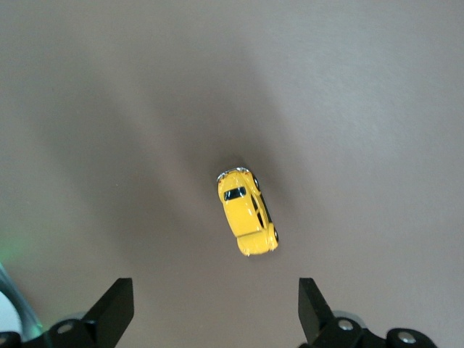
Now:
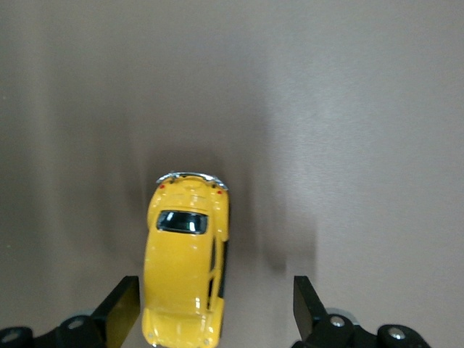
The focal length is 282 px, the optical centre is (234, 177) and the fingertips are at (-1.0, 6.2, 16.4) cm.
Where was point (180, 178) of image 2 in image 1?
[226, 174]
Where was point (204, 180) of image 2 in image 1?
[237, 170]
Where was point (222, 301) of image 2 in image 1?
[271, 223]
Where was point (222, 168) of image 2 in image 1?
[244, 161]
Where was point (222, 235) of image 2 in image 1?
[255, 192]
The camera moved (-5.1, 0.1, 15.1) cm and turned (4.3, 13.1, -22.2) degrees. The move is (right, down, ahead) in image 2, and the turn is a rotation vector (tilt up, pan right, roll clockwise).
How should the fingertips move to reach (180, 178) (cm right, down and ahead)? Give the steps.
Same point in image 1: (226, 174)
Lens distortion: small
With the camera's turn undone = (226, 174) rotated by (-4.3, -13.1, 22.2) degrees = (159, 179)
Shift in x = 159 − 180 = -21 px
Pixels from centre = 159 − 234 = -75 px
Depth = (focal length × move right − pixels from centre × move ahead) ÷ shift = (282 × (-5.1) − (-75) × 15.1) ÷ (-21) = (-1438.2 − (-1132.5)) ÷ (-21) = -305.7 ÷ (-21) = 14.6 cm
Right of the camera = (x − centre x) × depth ÷ focal length = (180 − 234) × 14.6 ÷ 282 = -2.8 cm
Down from the camera = (y − centre y) × depth ÷ focal length = (178 − 177) × 14.6 ÷ 282 = 0.1 cm
From the fingertips = (right, down, depth) − fingertips = (-2.8, 0.1, 14.6) − (-1.0, 6.2, 16.4) = (-1.8, -6.1, -1.8) cm
Would closing now pinch that exact spot? no
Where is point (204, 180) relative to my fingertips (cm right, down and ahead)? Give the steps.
Same point in image 1: (237, 170)
Lens distortion: small
With the camera's turn undone = (237, 170) rotated by (-4.3, -13.1, 22.2) degrees = (172, 180)
Shift in x = 172 − 204 = -32 px
Pixels from centre = 172 − 234 = -62 px
Depth = (focal length × move right − pixels from centre × move ahead) ÷ shift = (282 × (-5.1) − (-62) × 15.1) ÷ (-32) = (-1438.2 − (-936.2)) ÷ (-32) = -502 ÷ (-32) = 15.7 cm
Right of the camera = (x − centre x) × depth ÷ focal length = (204 − 234) × 15.7 ÷ 282 = -1.7 cm
Down from the camera = (y − centre y) × depth ÷ focal length = (180 − 177) × 15.7 ÷ 282 = 0.2 cm
From the fingertips = (right, down, depth) − fingertips = (-1.7, 0.2, 15.7) − (-1.0, 6.2, 16.4) = (-0.7, -6.0, -0.7) cm
Would closing now pinch that exact spot? no
